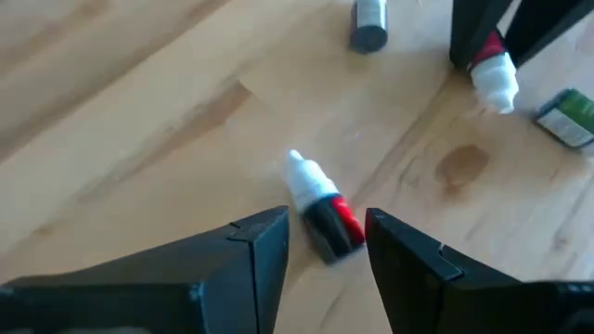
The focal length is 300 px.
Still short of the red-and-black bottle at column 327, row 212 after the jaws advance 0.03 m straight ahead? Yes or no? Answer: No
